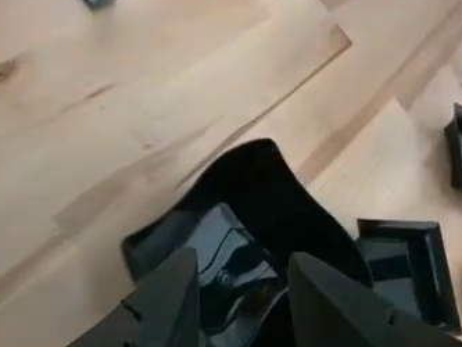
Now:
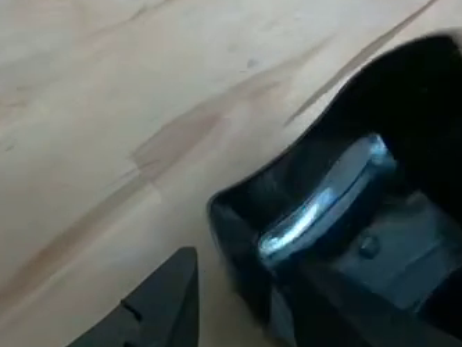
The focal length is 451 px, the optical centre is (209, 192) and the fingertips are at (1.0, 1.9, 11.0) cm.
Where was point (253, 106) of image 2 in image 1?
[148, 177]
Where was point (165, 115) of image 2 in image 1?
[82, 186]
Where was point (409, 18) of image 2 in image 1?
[267, 111]
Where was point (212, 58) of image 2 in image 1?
[118, 143]
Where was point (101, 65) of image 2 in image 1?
[35, 150]
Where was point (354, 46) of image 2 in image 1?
[223, 133]
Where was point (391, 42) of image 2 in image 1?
[252, 130]
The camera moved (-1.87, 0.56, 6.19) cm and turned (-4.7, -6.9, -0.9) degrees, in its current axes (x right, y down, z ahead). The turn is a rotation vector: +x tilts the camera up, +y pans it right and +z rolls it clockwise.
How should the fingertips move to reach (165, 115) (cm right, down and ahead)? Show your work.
Match in image 1: (82, 186)
Lens distortion: small
Corrected for the turn = (82, 186) rotated by (4.7, 6.9, 0.9) degrees = (139, 148)
Shift in y = 148 - 115 = 33 px
Pixels from centre = 148 - 192 = -44 px
Depth = (focal length * move down - pixels from centre * move ahead) / shift = (451 * 0.56 - (-44) * 6.19) / 33 = (252.56 - (-272.36)) / 33 = 524.92 / 33 = 15.9 cm
Right of the camera = (x - centre x) * depth / focal length = (165 - 209) * 15.9 / 451 = -1.6 cm
Down from the camera = (y - centre y) * depth / focal length = (115 - 192) * 15.9 / 451 = -2.7 cm
Offset = (right, down, depth) - fingertips = (-1.6, -2.7, 15.9) - (1.0, 1.9, 11.0) = (-2.6, -4.6, 4.9) cm
Between the fingers? no
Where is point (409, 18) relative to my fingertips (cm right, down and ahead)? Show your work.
Match in image 1: (267, 111)
Lens distortion: small
Corrected for the turn = (267, 111) rotated by (4.7, 6.9, 0.9) degrees = (327, 71)
Shift in x = 327 - 409 = -82 px
Pixels from centre = 327 - 209 = 118 px
Depth = (focal length * move right - pixels from centre * move ahead) / shift = (451 * (-1.87) - 118 * 6.19) / (-82) = (-843.37 - 730.42) / (-82) = -1573.79 / (-82) = 19.2 cm
Right of the camera = (x - centre x) * depth / focal length = (409 - 209) * 19.2 / 451 = 8.5 cm
Down from the camera = (y - centre y) * depth / focal length = (18 - 192) * 19.2 / 451 = -7.4 cm
Offset = (right, down, depth) - fingertips = (8.5, -7.4, 19.2) - (1.0, 1.9, 11.0) = (7.5, -9.3, 8.2) cm
Between the fingers? no
